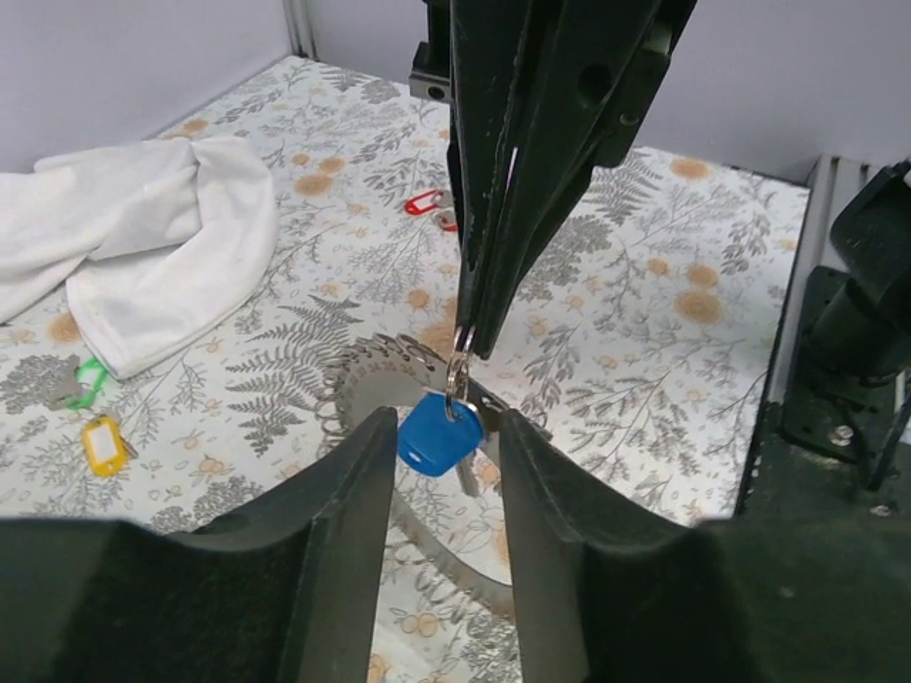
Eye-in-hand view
estimated 3D distance, the blue key at 434,441 to the yellow tag at 103,441: 0.329 metres
true width of the yellow tag: 0.023 metres
the yellow tag compared to the blue key, nearer: the blue key
